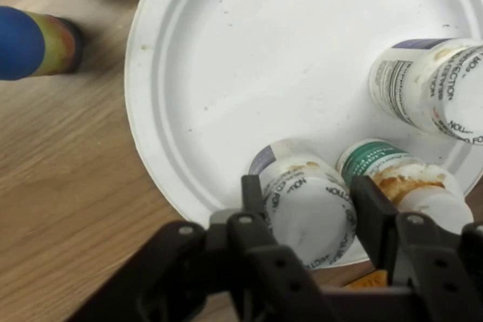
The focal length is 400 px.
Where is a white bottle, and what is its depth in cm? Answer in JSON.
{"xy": [458, 86], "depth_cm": 15.8}
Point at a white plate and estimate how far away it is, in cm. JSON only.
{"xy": [266, 25], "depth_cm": 22.9}
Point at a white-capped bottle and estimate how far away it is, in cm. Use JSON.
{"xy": [309, 207], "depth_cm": 15.9}
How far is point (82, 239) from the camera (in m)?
0.26
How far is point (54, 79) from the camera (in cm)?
23.8
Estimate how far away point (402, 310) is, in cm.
9.0
